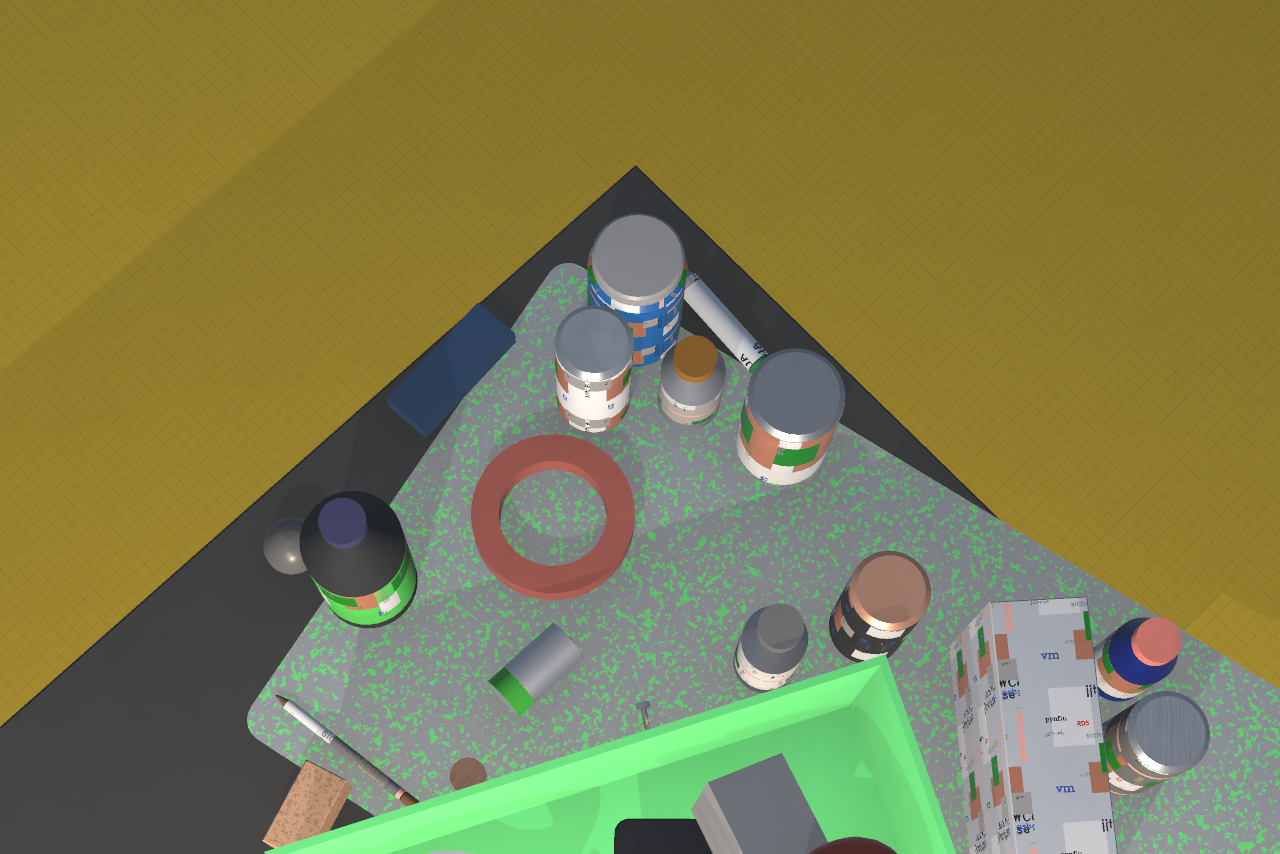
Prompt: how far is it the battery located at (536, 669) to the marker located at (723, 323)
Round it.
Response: 1 foot.

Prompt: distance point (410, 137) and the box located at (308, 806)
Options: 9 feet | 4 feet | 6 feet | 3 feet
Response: 4 feet

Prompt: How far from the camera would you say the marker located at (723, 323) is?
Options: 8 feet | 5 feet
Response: 5 feet

